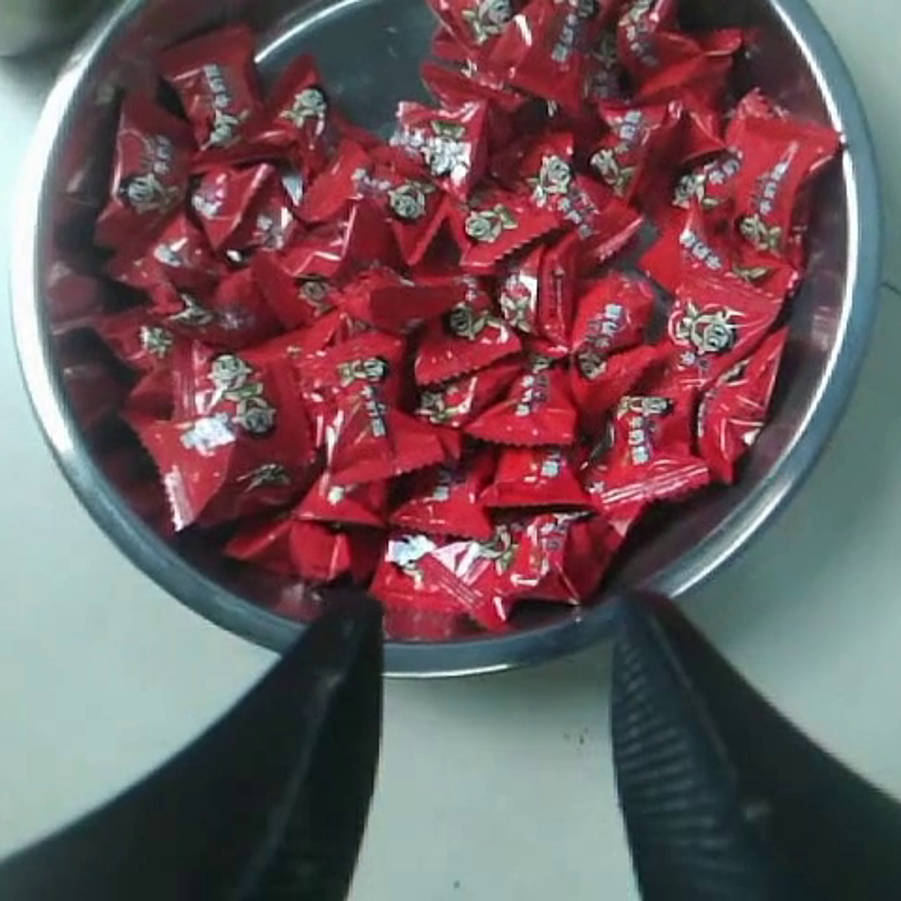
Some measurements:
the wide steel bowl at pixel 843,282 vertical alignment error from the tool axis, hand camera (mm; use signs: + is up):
19
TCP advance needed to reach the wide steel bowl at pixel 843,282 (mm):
134
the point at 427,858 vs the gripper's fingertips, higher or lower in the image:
lower
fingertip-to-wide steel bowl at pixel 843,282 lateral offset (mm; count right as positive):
90
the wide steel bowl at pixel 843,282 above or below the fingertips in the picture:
above
